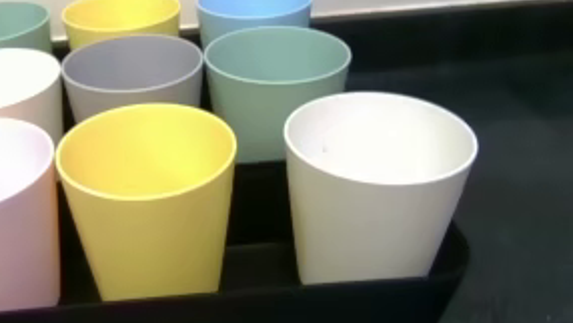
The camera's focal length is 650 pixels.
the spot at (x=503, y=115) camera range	54.0 centimetres
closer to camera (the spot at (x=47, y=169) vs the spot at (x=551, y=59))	the spot at (x=47, y=169)
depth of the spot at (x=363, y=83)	56.4 centimetres
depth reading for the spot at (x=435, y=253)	32.9 centimetres
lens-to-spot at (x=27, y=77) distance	37.0 centimetres
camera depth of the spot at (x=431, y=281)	29.6 centimetres
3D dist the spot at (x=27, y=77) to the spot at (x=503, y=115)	36.2 centimetres
